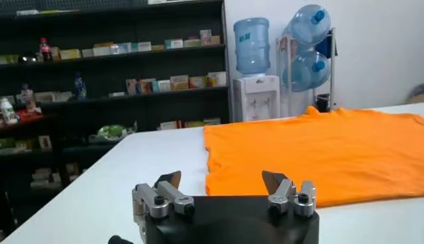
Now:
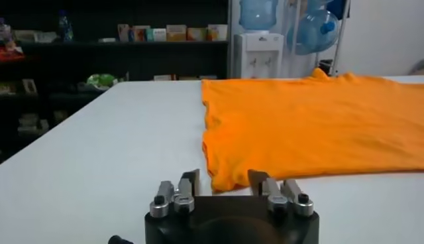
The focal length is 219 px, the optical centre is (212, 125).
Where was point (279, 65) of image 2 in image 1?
[279, 104]
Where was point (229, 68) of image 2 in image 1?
[231, 110]
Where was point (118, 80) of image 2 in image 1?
[127, 130]
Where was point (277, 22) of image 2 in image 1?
[272, 65]
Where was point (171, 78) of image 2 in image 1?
[177, 125]
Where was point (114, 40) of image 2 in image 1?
[123, 93]
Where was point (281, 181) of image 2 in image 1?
hidden
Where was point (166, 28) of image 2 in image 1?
[170, 79]
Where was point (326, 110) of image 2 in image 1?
[319, 146]
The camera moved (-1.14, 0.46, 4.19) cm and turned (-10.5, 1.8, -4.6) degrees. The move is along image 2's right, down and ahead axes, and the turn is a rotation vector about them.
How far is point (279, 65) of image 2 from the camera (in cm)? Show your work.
Same point in image 1: (279, 104)
Lens distortion: small
Corrected for the turn = (279, 104) rotated by (10.5, -1.8, 4.6) degrees = (277, 68)
Disparity in y = 68 − 65 = 3 px, too small to triangulate
Depth ≈ 153.1 cm
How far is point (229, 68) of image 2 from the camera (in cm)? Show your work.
Same point in image 1: (231, 110)
Lens distortion: small
Corrected for the turn = (231, 110) rotated by (10.5, -1.8, 4.6) degrees = (227, 70)
Disparity in x = 227 − 229 = -2 px, too small to triangulate
Depth ≈ 174.8 cm
